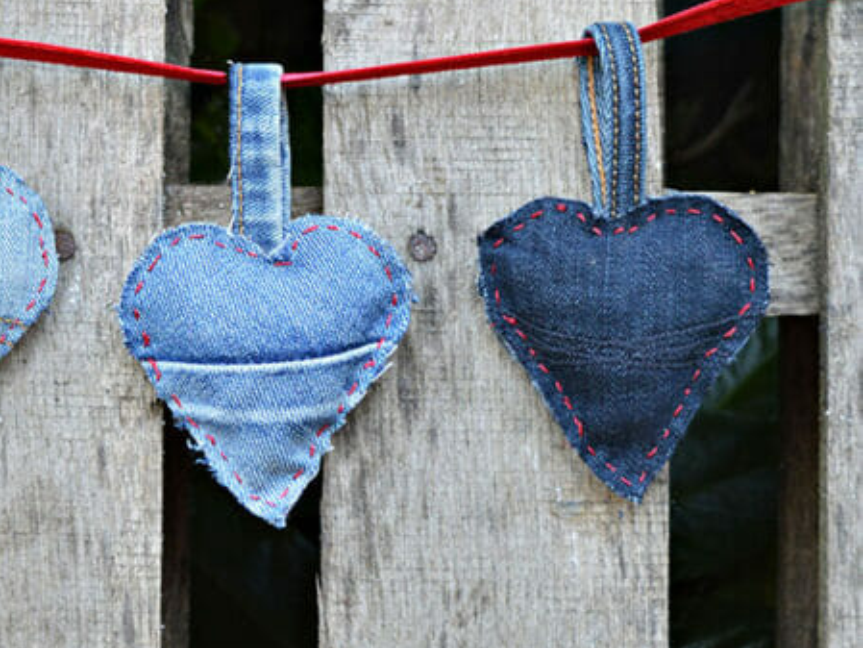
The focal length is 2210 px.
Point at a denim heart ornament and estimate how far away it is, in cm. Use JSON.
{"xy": [621, 285], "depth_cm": 63.1}
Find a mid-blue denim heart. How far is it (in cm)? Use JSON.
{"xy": [266, 316], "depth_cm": 62.5}
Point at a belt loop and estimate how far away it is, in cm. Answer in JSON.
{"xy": [614, 116], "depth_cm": 63.1}
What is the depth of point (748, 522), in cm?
80.6
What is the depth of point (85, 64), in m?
0.636
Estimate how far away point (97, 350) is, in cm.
64.0
